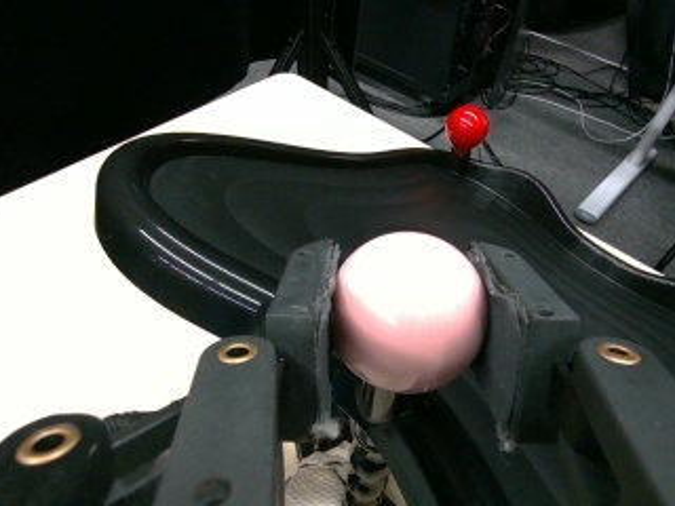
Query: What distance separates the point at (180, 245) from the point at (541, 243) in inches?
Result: 10.1in.
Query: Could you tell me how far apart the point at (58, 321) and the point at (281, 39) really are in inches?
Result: 58.3in.
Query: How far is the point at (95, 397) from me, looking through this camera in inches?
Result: 13.2in.
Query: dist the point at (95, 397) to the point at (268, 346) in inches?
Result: 12.7in.
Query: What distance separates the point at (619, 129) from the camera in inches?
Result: 66.1in.
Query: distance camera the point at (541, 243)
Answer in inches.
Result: 11.8in.
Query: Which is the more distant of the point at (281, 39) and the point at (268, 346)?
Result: The point at (281, 39).
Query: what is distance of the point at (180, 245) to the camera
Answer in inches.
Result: 4.4in.
